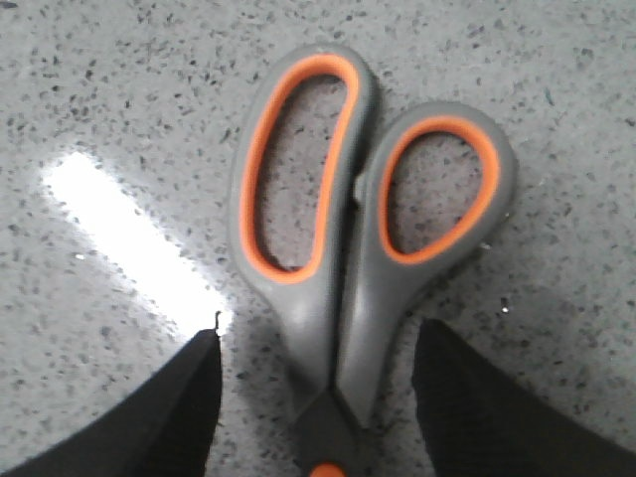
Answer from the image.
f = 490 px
To be level with the scissors at (339, 322), the gripper must still advance 2.0 cm.
Relative to the jaws, the side-to-side position of the scissors at (339, 322) is 0.5 cm right.
